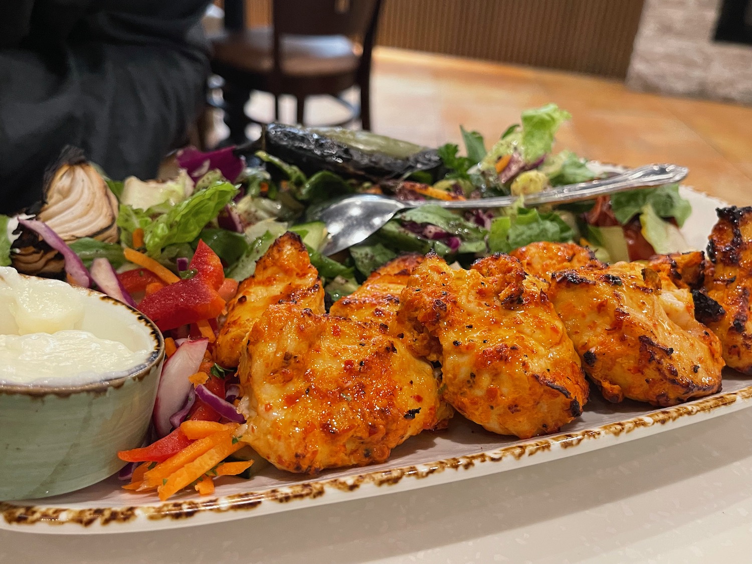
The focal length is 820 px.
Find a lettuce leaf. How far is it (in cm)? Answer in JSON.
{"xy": [176, 218], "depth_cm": 31.1}
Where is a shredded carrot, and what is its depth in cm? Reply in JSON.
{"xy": [184, 457], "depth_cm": 22.7}
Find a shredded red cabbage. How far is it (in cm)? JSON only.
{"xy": [211, 162], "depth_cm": 38.3}
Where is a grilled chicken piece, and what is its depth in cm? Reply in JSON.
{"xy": [331, 391], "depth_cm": 23.2}
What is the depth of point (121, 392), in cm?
21.4
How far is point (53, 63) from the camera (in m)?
0.435
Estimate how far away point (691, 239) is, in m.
0.373
